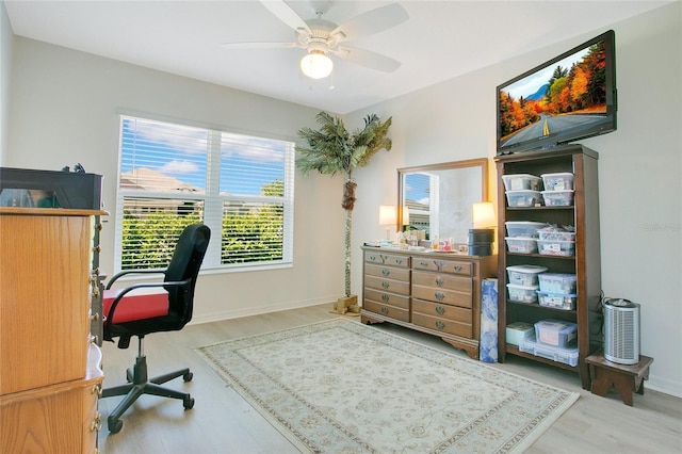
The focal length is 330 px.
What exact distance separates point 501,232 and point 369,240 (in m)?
2.03

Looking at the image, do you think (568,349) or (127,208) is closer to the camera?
(568,349)

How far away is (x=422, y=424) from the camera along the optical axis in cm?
189

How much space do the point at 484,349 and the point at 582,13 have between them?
2697 mm

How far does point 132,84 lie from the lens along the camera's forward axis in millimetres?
3398

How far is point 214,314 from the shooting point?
3.86 meters

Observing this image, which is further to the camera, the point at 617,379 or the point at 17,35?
the point at 17,35

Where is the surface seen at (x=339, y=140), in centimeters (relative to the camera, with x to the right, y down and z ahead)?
(-2, -112, 431)

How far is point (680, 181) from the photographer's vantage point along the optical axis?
2281 millimetres

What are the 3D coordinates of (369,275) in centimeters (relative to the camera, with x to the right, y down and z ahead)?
(33, 56, 386)

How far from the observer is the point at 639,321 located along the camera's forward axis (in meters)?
2.33

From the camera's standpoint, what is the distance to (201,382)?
7.80ft

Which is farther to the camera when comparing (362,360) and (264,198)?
(264,198)

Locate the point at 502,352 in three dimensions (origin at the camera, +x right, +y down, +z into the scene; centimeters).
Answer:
(134, 104, 277)

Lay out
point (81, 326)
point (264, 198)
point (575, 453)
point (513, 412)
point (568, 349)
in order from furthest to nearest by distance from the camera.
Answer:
point (264, 198) > point (568, 349) > point (513, 412) > point (575, 453) > point (81, 326)

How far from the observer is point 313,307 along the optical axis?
15.0 ft

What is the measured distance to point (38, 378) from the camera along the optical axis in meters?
0.76

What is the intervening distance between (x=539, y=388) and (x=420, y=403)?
2.94 feet

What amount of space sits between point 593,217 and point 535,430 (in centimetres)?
159

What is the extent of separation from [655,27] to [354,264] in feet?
12.3

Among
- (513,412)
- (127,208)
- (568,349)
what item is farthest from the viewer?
(127,208)

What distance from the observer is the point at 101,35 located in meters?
2.87

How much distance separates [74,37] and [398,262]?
3.61 m
